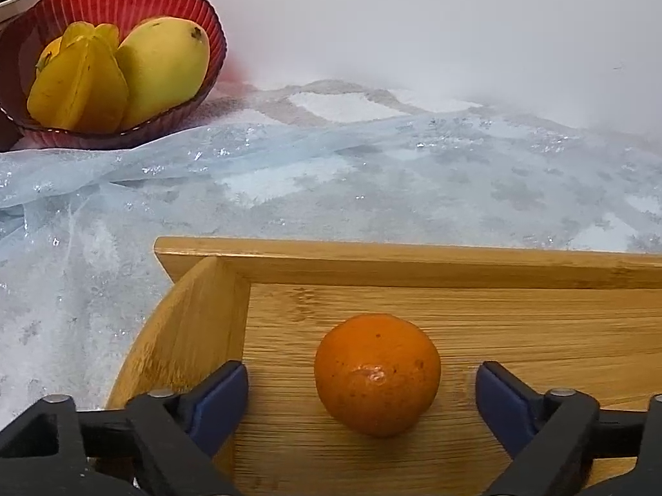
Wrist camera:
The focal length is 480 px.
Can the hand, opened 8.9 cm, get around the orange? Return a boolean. true
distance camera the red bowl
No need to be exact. 39 cm
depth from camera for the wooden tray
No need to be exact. 21 cm
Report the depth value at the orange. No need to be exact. 14 cm
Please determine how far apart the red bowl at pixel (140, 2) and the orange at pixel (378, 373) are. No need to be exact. 43 cm
